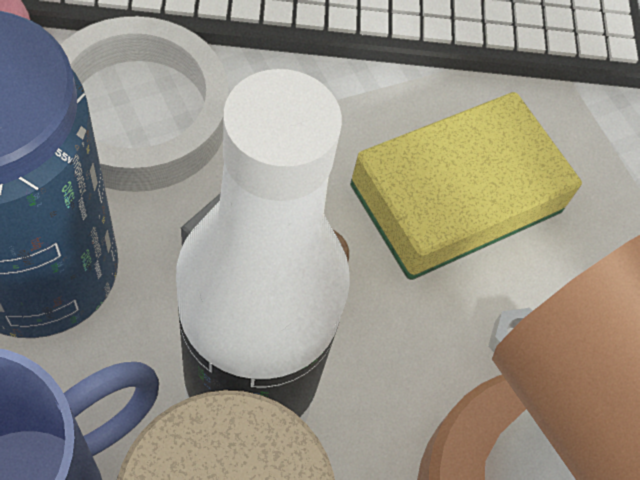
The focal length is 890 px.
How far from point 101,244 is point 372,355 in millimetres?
144

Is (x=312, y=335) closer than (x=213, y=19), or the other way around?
(x=312, y=335)

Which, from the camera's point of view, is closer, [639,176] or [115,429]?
[115,429]

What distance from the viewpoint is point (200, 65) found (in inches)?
19.24

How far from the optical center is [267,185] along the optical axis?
22.8cm

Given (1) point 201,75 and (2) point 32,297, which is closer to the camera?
(2) point 32,297

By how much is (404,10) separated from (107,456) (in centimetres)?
30.6

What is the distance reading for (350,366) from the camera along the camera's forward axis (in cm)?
44.2

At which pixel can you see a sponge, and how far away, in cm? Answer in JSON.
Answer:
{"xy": [462, 184], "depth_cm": 46.1}

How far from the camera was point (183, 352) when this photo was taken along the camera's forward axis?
1.136 ft

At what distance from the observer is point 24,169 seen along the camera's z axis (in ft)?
1.025

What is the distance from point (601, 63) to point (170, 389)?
31.8 cm

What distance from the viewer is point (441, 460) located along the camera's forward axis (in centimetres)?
38.9

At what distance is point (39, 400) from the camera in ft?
1.173

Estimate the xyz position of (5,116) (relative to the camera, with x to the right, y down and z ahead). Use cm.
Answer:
(-11.0, -4.3, 31.0)

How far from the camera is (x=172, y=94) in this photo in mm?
507

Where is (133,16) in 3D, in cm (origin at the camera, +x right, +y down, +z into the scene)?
(-10.7, -12.9, 51.2)

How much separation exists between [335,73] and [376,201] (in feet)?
0.335
